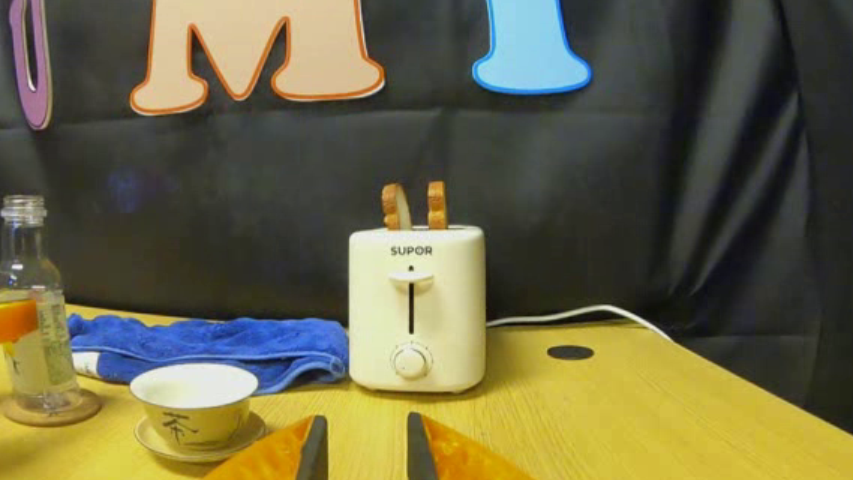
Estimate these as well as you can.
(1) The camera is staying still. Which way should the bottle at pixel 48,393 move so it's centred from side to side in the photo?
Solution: right
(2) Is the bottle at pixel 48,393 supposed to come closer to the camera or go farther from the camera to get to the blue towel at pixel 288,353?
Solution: farther
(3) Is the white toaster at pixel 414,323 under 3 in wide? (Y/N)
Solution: N.
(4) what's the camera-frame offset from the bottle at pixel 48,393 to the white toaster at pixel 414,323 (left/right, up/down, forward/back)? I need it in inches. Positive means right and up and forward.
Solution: [12.0, 2.4, 4.1]
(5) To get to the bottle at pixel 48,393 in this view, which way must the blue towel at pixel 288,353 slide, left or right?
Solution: left
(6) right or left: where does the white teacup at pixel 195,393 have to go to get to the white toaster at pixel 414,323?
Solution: right
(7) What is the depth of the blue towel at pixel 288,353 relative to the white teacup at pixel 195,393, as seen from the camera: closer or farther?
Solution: farther
